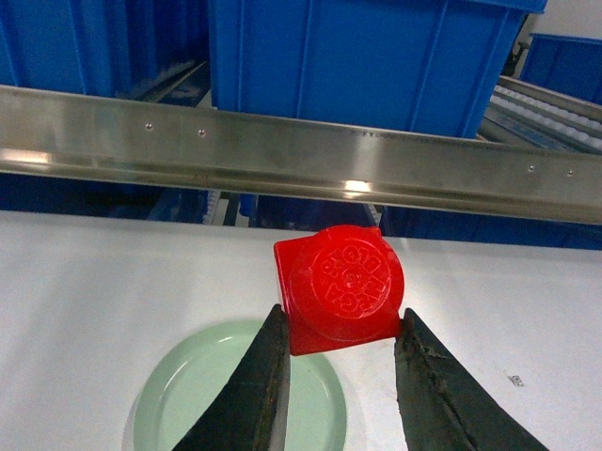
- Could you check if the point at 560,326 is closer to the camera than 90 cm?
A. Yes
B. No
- A
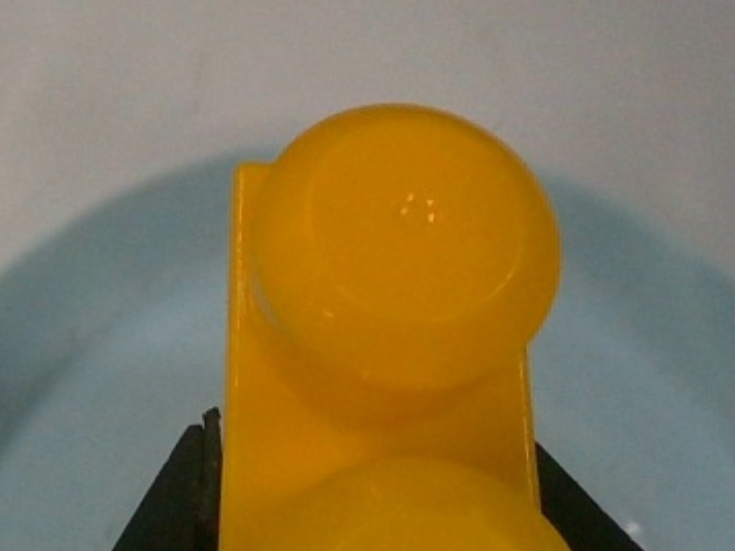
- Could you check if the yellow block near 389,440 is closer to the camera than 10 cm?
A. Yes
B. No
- A
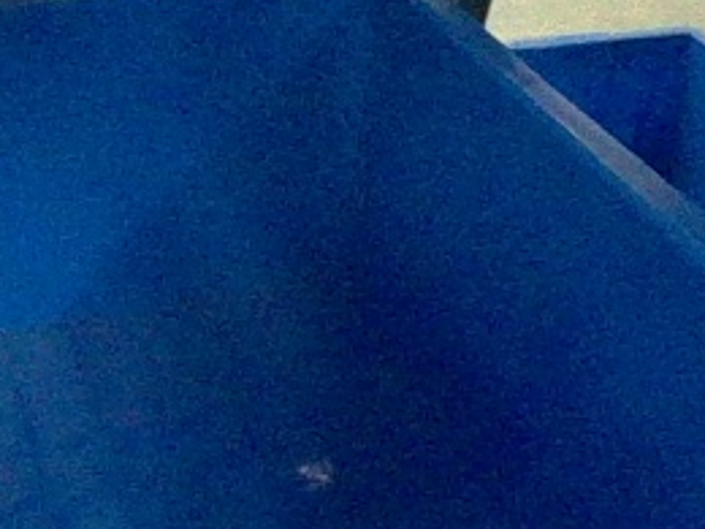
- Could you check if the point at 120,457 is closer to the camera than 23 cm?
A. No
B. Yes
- A
